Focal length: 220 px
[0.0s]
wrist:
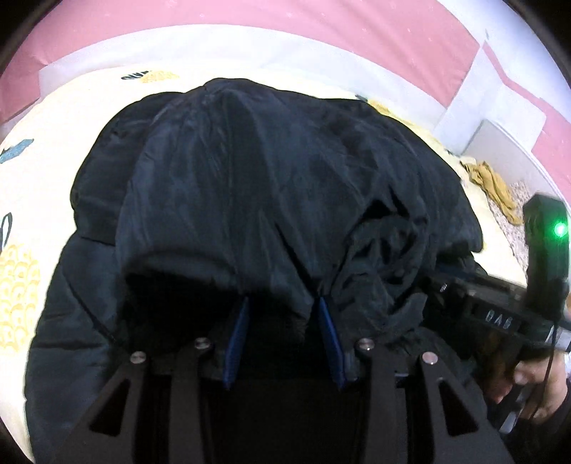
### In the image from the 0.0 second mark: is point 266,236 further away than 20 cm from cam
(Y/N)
N

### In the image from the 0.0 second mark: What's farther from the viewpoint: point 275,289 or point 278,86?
Point 278,86

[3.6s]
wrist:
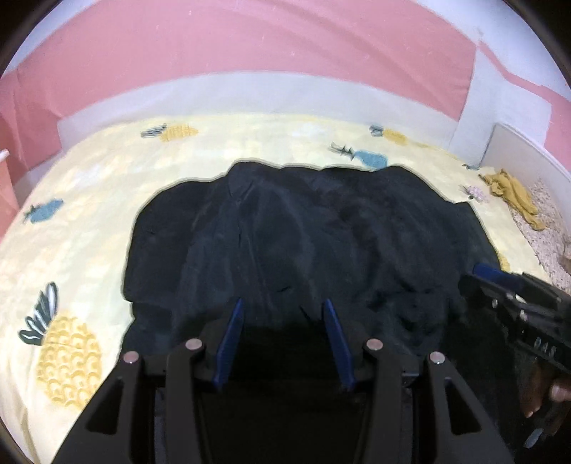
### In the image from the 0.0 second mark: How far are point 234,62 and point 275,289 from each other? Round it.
Approximately 69 cm

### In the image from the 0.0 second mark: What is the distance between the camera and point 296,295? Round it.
Approximately 11 cm

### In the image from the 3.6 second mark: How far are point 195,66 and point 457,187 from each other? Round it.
Approximately 89 cm

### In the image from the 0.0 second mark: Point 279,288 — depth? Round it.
Approximately 11 cm

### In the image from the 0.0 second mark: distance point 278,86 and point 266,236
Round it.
Approximately 55 cm

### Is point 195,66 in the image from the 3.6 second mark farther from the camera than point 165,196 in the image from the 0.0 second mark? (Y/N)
Y

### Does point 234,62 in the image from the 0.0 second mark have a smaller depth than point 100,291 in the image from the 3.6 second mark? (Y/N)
N

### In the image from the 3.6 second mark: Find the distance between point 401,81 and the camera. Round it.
Approximately 52 cm

